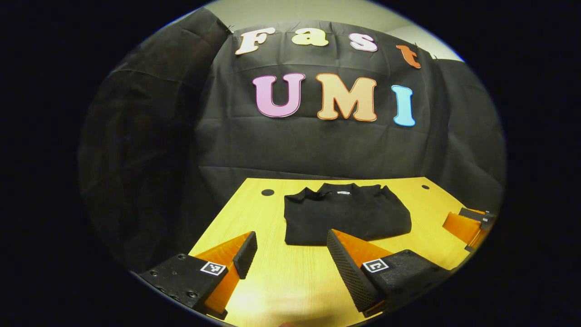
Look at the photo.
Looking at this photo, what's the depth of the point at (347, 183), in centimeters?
62.8 cm or so.
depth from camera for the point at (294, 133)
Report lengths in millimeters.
775 mm, roughly.
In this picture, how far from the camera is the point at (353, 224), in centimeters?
31.9 cm, roughly.
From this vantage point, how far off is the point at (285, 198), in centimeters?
Depth: 47.5 cm.
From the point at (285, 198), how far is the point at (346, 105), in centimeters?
I get 60.9 cm.
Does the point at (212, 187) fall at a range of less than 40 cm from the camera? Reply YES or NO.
NO
